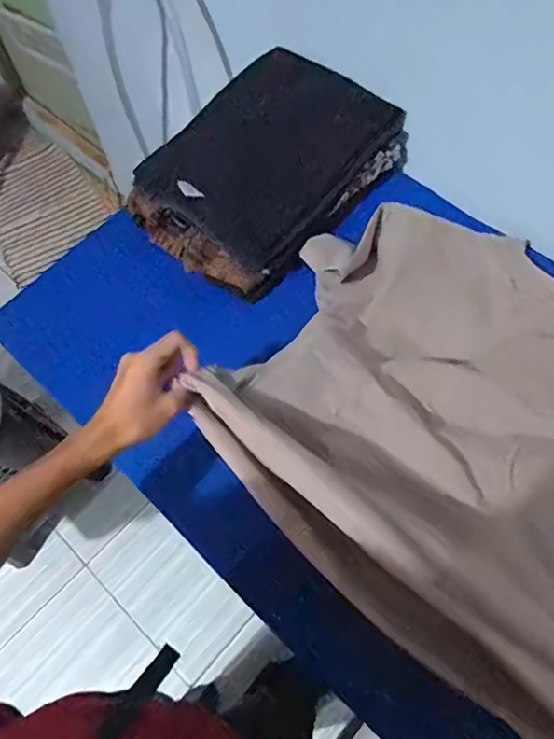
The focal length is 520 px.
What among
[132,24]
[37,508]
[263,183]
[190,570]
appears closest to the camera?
[37,508]

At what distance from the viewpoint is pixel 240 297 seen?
0.765 m

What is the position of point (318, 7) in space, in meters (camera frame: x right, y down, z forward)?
(0.109, -0.950, 1.365)

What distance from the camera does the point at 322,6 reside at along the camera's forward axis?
1362 mm

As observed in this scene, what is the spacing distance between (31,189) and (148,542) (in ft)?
4.247

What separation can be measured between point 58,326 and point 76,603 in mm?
877

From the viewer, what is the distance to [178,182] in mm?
723

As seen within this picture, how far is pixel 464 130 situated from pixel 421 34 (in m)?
0.312

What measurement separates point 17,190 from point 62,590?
1349 mm

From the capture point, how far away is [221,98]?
81.2cm

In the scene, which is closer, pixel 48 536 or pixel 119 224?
pixel 119 224

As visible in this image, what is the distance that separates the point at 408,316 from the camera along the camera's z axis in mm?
722

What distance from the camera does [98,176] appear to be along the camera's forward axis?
1896 millimetres

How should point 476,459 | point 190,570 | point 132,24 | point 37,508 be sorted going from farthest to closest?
point 190,570 > point 132,24 > point 476,459 > point 37,508

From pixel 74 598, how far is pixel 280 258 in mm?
1076

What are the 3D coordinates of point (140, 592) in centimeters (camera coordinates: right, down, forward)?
(-35.0, 57.3, 133.1)

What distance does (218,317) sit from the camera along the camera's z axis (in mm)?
771

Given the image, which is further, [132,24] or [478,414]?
[132,24]

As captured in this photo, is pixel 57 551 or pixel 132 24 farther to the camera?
pixel 57 551

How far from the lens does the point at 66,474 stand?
1.469 feet

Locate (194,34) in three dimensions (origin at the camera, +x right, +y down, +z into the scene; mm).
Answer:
(-175, -709, 1098)

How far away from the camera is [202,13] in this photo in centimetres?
107.1

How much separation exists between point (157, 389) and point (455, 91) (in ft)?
5.014
